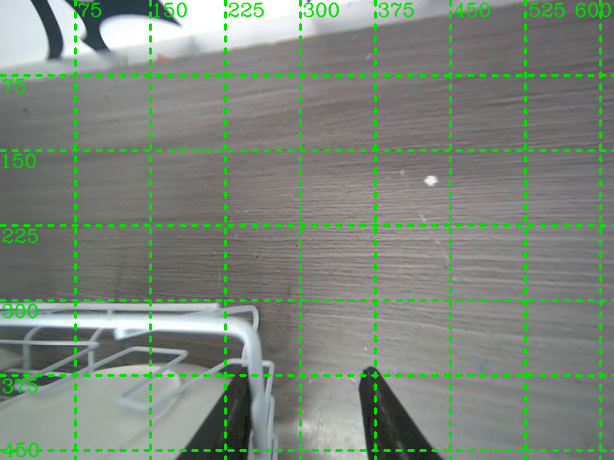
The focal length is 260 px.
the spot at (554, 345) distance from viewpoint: 15.7 cm.
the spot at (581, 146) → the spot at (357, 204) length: 14.3 cm.
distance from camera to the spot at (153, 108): 24.6 cm.
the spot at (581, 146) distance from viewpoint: 15.9 cm.
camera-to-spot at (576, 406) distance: 15.2 cm.
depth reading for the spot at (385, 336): 18.3 cm.
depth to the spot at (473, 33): 18.0 cm.
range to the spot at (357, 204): 19.1 cm.
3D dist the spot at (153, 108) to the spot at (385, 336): 27.5 cm.
